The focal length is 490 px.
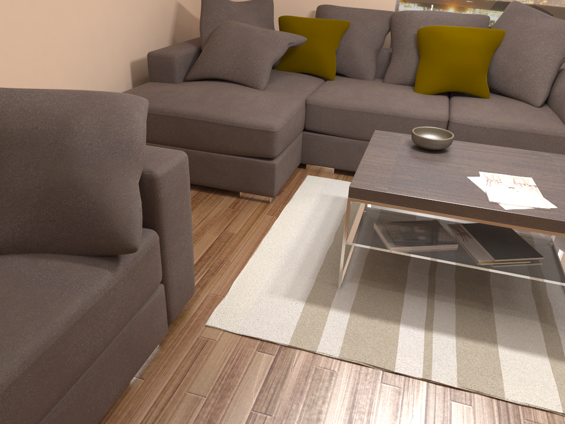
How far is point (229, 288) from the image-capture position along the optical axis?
239 cm

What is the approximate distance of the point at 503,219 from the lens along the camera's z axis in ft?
6.63

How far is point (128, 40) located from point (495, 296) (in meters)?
3.18

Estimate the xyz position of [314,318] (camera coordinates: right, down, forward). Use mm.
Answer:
(146, 479, 2208)

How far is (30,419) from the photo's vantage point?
1.27 metres

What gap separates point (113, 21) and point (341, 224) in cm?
227

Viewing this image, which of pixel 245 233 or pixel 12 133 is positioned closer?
pixel 12 133

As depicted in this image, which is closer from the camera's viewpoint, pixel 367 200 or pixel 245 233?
pixel 367 200

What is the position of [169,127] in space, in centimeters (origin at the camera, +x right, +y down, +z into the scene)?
(-73, -54, 317)

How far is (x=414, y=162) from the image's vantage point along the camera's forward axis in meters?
2.45

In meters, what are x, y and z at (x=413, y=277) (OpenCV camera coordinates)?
(0.68, 0.34, 2.53)

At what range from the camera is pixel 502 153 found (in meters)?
2.62

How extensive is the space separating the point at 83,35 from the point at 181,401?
2631 millimetres

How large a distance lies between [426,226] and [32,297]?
178 centimetres

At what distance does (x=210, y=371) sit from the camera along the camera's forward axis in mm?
1915

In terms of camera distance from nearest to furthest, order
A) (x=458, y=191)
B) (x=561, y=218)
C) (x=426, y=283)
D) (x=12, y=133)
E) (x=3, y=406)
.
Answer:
(x=3, y=406) → (x=12, y=133) → (x=561, y=218) → (x=458, y=191) → (x=426, y=283)

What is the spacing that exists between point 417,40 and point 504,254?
2.15 m

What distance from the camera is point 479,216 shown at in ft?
6.71

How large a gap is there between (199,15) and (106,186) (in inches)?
149

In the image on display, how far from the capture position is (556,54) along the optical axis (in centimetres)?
338

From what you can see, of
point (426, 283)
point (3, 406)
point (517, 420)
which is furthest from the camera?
point (426, 283)

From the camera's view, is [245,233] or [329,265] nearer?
[329,265]

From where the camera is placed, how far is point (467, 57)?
3.57 m
